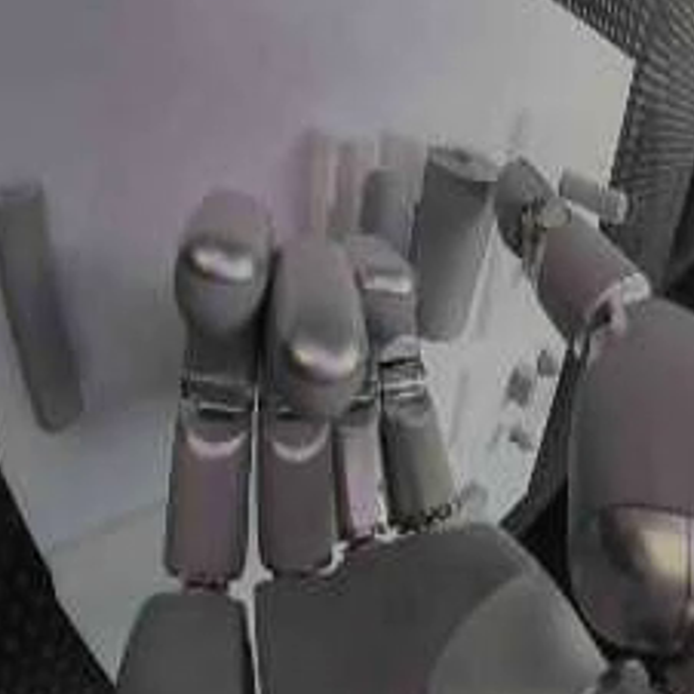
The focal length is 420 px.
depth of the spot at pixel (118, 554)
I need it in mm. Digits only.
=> 148
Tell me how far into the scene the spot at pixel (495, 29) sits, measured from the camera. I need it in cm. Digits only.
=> 15.1
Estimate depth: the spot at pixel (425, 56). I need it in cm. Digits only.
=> 14.0
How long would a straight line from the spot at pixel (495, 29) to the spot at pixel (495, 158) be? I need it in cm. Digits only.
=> 5.1
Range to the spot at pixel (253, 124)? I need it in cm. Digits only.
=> 11.8
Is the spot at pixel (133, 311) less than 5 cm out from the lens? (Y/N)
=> N
